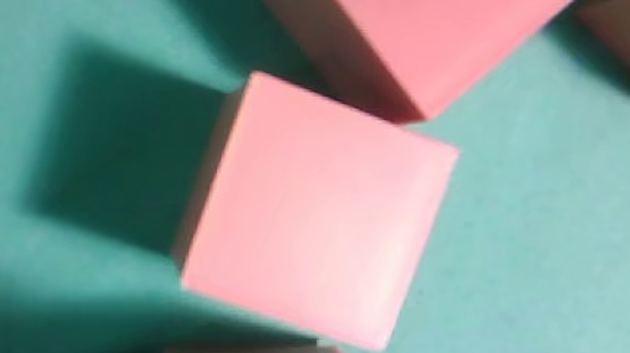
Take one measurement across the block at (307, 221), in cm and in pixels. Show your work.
Real span: about 2.9 cm
Opposite edges: (272, 317), (349, 108)
Apparent span = sqrt((349 - 272)^2 + (317 - 108)^2) = 223 px
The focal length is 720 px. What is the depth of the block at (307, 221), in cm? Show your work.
Depth = focal length * real span / apparent span = 720 * 2.9 / 223 = 9.4 cm
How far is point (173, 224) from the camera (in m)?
0.121
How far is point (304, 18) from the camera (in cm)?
10.8
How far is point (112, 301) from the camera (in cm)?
12.1
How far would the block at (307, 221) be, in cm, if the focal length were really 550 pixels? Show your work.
Depth = focal length * real span / apparent span = 550 * 2.9 / 223 = 7.2 cm
